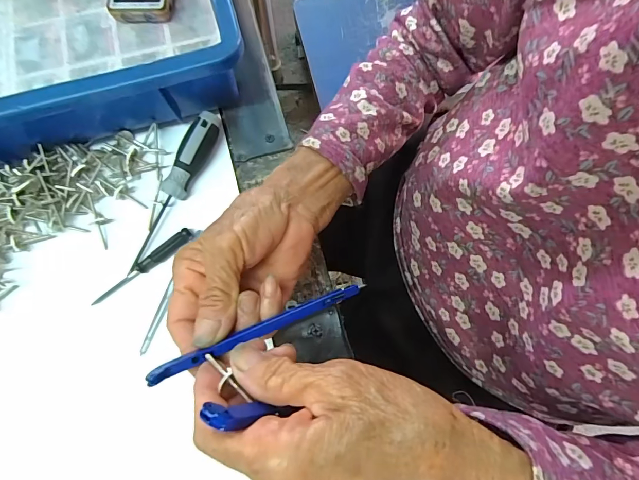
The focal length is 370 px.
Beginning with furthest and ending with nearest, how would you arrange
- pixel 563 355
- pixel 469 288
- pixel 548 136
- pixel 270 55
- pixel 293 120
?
1. pixel 293 120
2. pixel 270 55
3. pixel 469 288
4. pixel 563 355
5. pixel 548 136

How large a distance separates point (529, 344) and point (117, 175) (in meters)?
0.344

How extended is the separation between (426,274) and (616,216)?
0.465ft

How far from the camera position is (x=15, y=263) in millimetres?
301

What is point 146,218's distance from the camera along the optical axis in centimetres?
31.1

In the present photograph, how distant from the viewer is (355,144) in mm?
257

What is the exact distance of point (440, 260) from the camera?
0.939 feet

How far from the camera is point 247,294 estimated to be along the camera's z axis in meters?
0.203

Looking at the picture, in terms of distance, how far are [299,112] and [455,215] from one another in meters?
0.949

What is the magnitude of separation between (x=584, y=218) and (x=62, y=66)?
43.3cm

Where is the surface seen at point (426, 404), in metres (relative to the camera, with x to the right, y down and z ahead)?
(0.041, 0.064, 0.143)

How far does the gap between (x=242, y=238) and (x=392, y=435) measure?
119mm

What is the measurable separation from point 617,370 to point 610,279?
6.0cm

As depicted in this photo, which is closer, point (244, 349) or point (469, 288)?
point (244, 349)

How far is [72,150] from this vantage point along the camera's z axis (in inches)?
12.47

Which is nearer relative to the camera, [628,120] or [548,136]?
[628,120]

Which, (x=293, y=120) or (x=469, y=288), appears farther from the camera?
(x=293, y=120)

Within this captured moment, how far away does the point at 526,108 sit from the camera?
19.0 centimetres

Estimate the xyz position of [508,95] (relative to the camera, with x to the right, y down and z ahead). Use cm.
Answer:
(12.4, -9.5, 24.3)

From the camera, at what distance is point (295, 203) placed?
0.228 meters

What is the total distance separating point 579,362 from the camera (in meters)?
0.214

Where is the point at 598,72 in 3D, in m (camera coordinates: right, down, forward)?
(0.109, -0.066, 0.144)

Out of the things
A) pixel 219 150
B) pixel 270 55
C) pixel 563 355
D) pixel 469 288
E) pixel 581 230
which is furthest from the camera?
pixel 270 55
